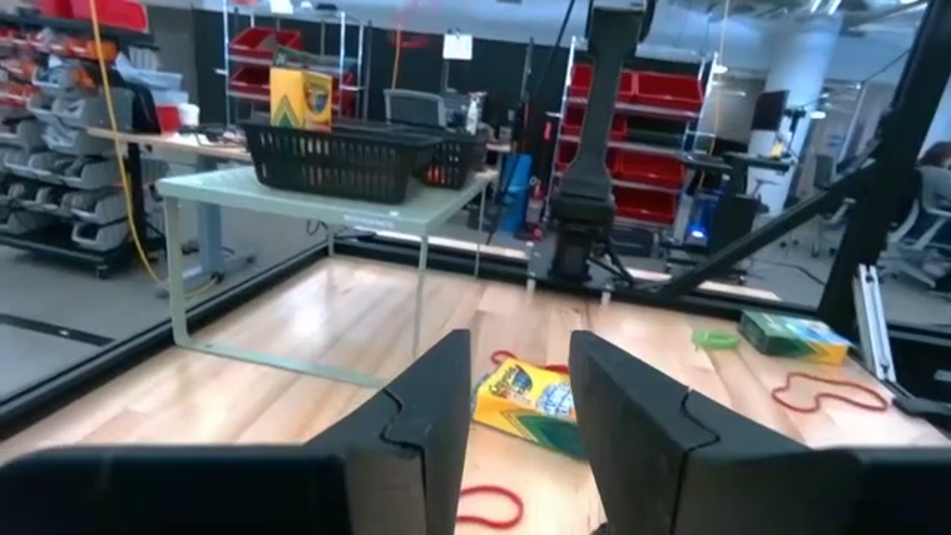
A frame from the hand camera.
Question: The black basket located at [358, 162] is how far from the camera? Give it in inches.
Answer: ~15.3 inches

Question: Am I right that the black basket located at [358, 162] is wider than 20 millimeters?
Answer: yes

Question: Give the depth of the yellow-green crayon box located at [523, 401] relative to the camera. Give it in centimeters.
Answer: ~37.8 centimeters

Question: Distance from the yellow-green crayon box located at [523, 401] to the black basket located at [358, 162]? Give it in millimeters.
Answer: ~232 millimeters

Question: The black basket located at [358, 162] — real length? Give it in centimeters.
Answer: ~14.8 centimeters

